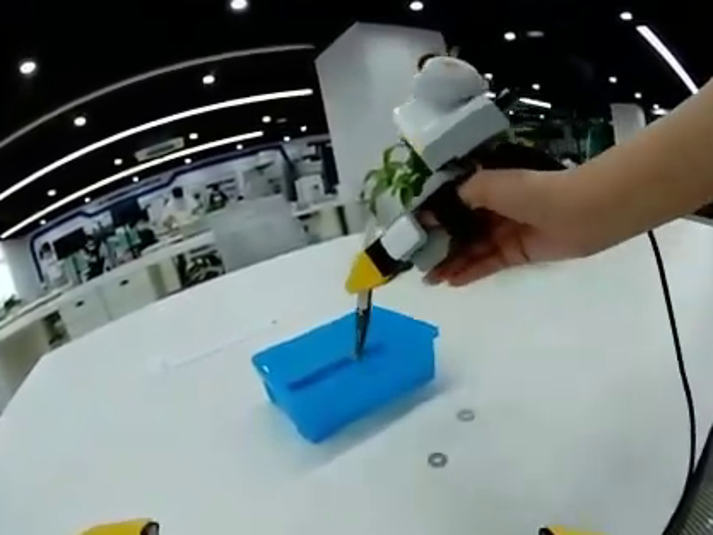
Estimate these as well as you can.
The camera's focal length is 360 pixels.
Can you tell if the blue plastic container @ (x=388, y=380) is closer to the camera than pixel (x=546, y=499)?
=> No
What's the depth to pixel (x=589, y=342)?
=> About 0.368 metres
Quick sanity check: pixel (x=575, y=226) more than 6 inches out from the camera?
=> Yes
